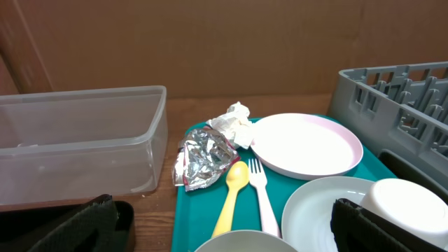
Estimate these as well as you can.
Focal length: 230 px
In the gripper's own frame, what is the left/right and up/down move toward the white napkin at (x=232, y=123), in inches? Right 0.5 inches, then down 3.5 inches.
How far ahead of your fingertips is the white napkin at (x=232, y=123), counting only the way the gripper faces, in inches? 10.7 inches.
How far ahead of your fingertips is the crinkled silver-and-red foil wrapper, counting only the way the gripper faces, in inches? 7.9 inches.
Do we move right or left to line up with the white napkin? Right.
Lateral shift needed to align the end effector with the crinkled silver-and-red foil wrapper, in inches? Left 1.0 inches.
